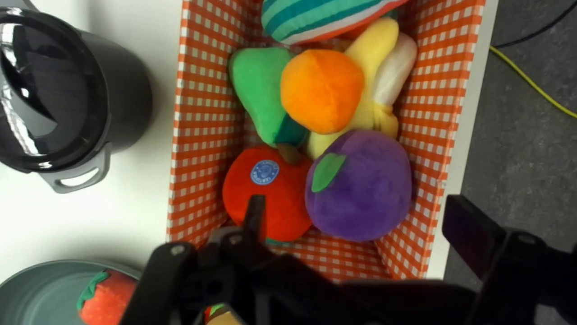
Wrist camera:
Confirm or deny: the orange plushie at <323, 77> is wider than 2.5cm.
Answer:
Yep
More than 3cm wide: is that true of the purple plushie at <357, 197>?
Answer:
Yep
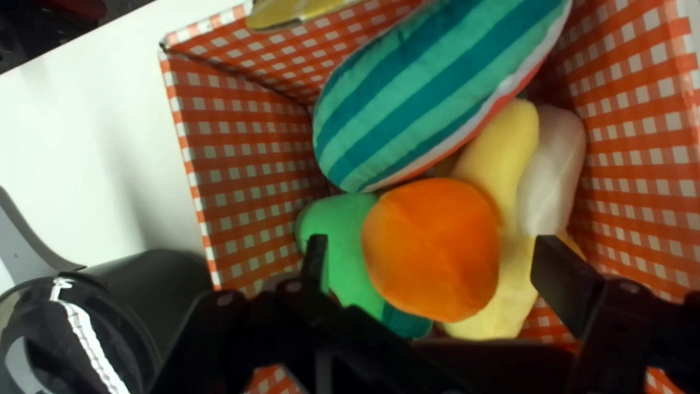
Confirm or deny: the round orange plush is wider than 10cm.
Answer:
Nope
